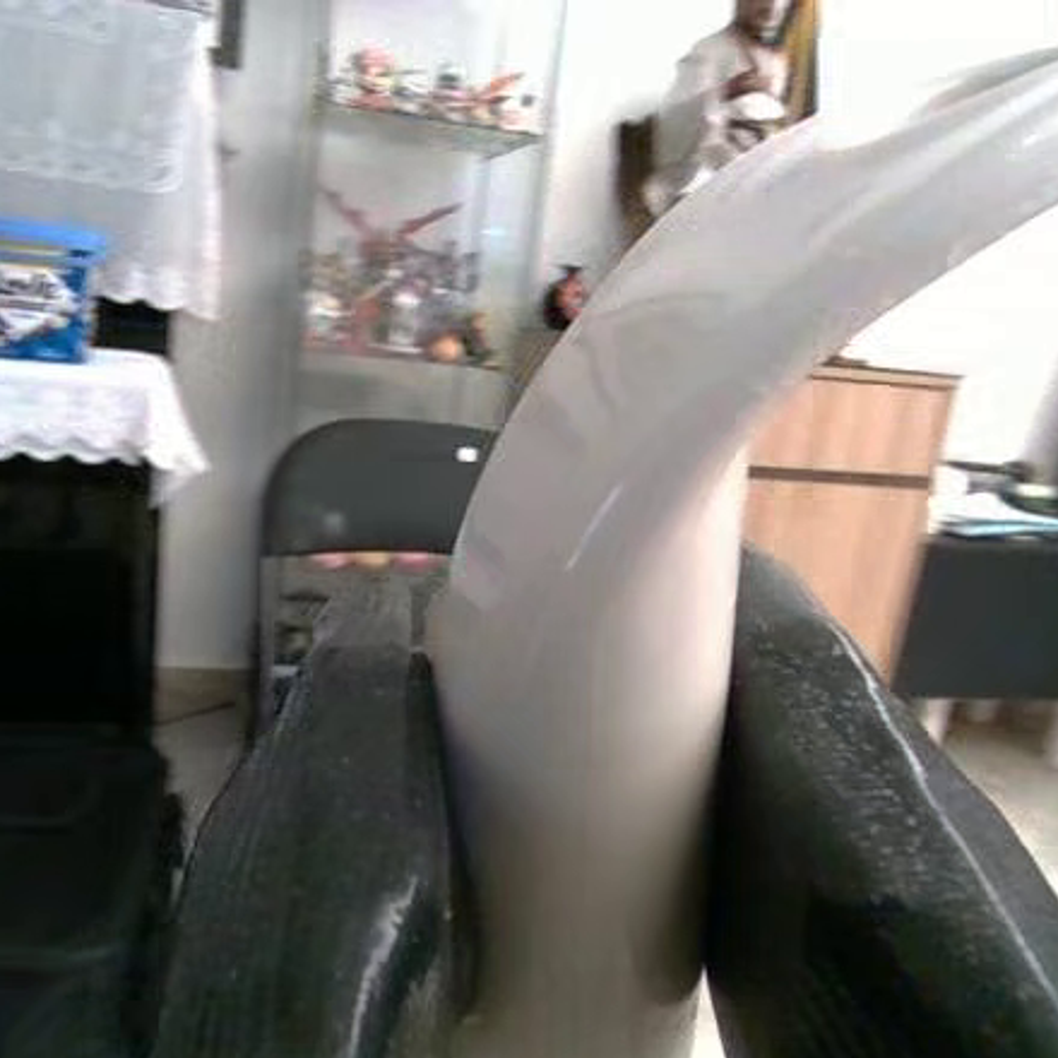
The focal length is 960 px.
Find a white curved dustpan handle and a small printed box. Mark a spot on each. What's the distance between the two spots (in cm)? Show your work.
White curved dustpan handle: pixel (585, 614), depth ≈ 6.0 cm
Small printed box: pixel (34, 270), depth ≈ 116.5 cm
Difference across the image ≈ 57.0 cm
Depth difference = 116.5 - 6.0 = 110.5 cm
Distance = √(difference across the image² + depth difference²) = √(57.0² + 110.5²) = 124.3 cm
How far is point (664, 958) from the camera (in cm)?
7.0
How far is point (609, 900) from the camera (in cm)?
6.7
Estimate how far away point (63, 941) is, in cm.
91.5
